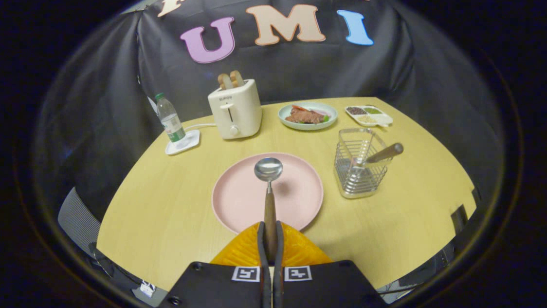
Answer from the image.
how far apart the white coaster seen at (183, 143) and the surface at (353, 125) 59.5 cm
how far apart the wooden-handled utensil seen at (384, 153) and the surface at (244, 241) 19.0 cm
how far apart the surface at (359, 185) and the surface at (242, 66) 76.8 cm
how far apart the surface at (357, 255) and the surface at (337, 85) 84.1 cm
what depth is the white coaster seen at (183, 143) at 51.0 cm
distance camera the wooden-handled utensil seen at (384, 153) 16.5 cm
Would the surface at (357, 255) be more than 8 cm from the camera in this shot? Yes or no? yes
